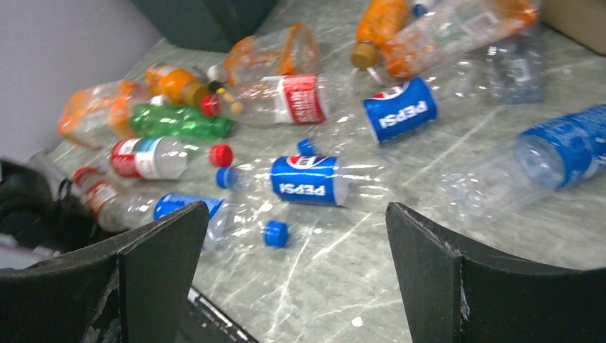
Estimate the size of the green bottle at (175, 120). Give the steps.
Actual size ≈ 16.5 cm
Edges: (129, 119), (231, 123)
Apparent size = √((231 - 129)² + (123 - 119)²) = 102 px
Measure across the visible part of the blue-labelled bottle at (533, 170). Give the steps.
Actual size ≈ 6.3 cm
Edges: (518, 135), (545, 196)
Apparent size = √((545 - 518)² + (196 - 135)²) = 67 px
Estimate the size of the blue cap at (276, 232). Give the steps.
Actual size ≈ 3.0 cm
Edges: (276, 221), (276, 247)
Apparent size = 247 - 221 = 26 px
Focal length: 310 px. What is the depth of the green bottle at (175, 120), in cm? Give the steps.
Depth = focal length × actual size / apparent size = 310 × 16.5 / 102 = 50.1 cm
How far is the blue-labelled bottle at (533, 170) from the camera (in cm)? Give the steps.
Depth = focal length × actual size / apparent size = 310 × 6.3 / 67 = 29.1 cm
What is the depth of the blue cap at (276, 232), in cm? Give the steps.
Depth = focal length × actual size / apparent size = 310 × 3.0 / 26 = 35.8 cm
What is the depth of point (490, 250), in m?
0.088
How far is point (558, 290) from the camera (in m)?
0.048
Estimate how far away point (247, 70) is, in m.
0.484
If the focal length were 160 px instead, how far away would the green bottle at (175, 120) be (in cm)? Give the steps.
Depth = focal length × actual size / apparent size = 160 × 16.5 / 102 = 25.9 cm
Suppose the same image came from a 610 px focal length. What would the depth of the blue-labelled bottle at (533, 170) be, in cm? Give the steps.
Depth = focal length × actual size / apparent size = 610 × 6.3 / 67 = 57.4 cm
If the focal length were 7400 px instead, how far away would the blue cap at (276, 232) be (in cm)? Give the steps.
Depth = focal length × actual size / apparent size = 7400 × 3.0 / 26 = 853.8 cm
